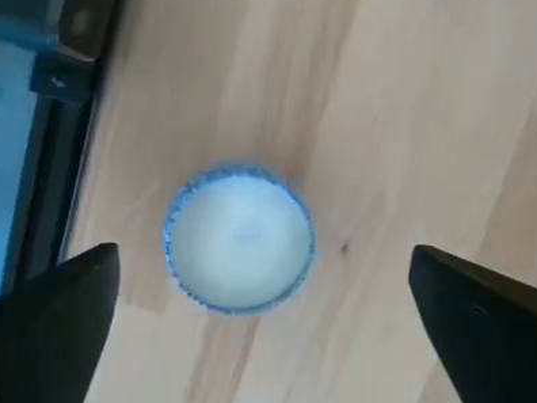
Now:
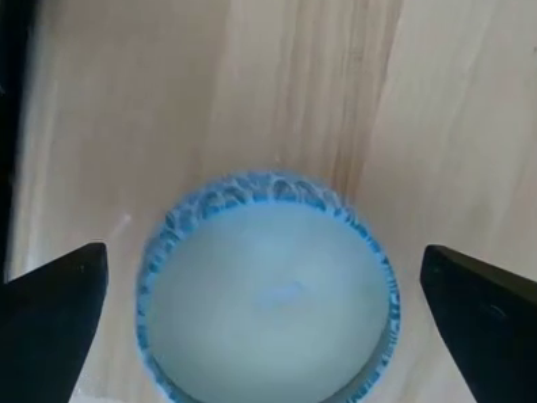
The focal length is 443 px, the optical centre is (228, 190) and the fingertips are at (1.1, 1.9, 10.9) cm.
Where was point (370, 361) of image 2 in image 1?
[297, 279]
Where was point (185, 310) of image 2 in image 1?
[192, 234]
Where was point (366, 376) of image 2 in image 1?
[293, 286]
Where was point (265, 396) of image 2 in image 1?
[234, 290]
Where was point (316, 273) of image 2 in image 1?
[269, 223]
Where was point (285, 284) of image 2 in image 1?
[250, 226]
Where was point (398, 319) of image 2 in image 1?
[312, 254]
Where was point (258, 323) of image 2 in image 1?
[233, 249]
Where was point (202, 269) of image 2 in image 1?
[205, 212]
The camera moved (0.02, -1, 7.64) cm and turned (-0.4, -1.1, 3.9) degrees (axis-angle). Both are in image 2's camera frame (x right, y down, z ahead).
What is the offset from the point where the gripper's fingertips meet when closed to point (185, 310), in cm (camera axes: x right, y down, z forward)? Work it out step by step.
Same point in image 1: (192, 234)
Lens distortion: small
Without the rotation = (192, 234) rotated by (0.4, 1.1, -3.9) degrees = (204, 233)
Shift in y = 233 - 310 = -77 px
Pixels from centre = 233 - 190 = 43 px
Depth = (focal length * move down - pixels from centre * move ahead) / shift = (443 * (-1) - 43 * 7.64) / (-77) = (-443 - 328.52) / (-77) = -771.52 / (-77) = 10.0 cm
Right of the camera = (x - centre x) * depth / focal length = (185 - 228) * 10.0 / 443 = -1.0 cm
Down from the camera = (y - centre y) * depth / focal length = (310 - 190) * 10.0 / 443 = 2.7 cm
From the fingertips = (right, down, depth) - fingertips = (-1.0, 2.7, 10.0) - (1.1, 1.9, 10.9) = (-2.1, 0.8, -0.9) cm
If I closed now, would that point be between the fingertips? maybe
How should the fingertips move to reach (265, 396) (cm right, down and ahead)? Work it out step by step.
Same point in image 1: (234, 290)
Lens distortion: small
Without the rotation = (234, 290) rotated by (0.4, 1.1, -3.9) degrees = (249, 286)
Shift in y = 286 - 396 = -110 px
Pixels from centre = 286 - 190 = 96 px
Depth = (focal length * move down - pixels from centre * move ahead) / shift = (443 * (-1) - 96 * 7.64) / (-110) = (-443 - 733.44) / (-110) = -1176.44 / (-110) = 10.7 cm
Right of the camera = (x - centre x) * depth / focal length = (265 - 228) * 10.7 / 443 = 0.9 cm
Down from the camera = (y - centre y) * depth / focal length = (396 - 190) * 10.7 / 443 = 5.0 cm
From the fingertips = (right, down, depth) - fingertips = (0.9, 5.0, 10.7) - (1.1, 1.9, 10.9) = (-0.2, 3.1, -0.2) cm
If I closed now, would that point be between the fingertips? no
